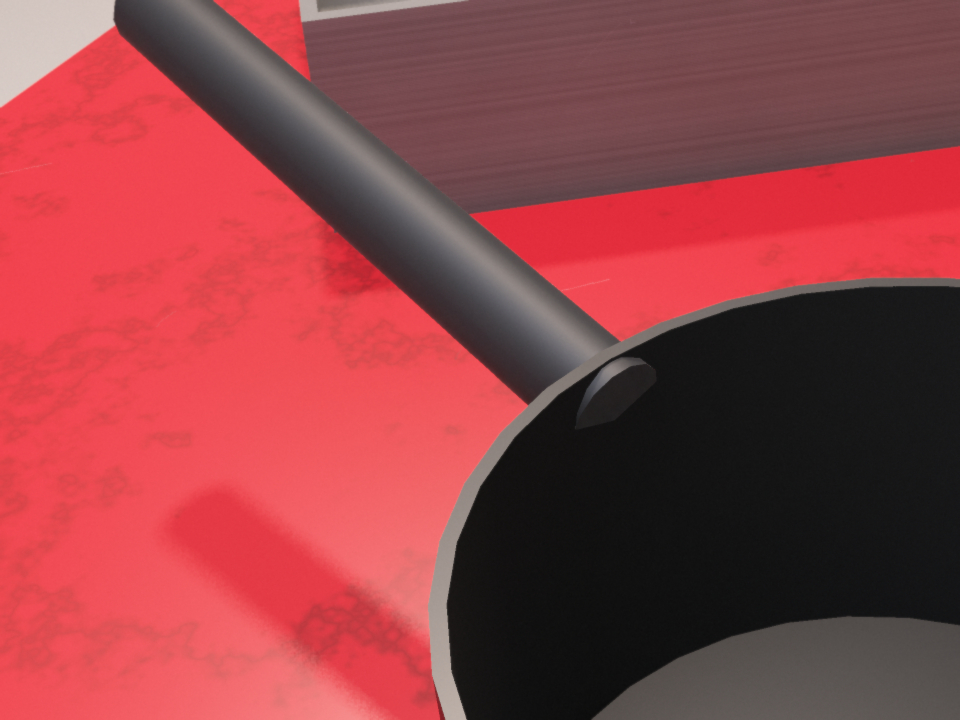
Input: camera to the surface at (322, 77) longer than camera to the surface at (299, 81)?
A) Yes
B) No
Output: A)
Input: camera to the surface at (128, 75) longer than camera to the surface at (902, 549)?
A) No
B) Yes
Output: B)
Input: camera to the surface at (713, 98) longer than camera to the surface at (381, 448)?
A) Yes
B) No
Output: A)
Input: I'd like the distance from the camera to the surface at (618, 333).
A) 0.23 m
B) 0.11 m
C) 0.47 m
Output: C)
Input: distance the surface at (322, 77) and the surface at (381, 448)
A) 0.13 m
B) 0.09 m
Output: A)
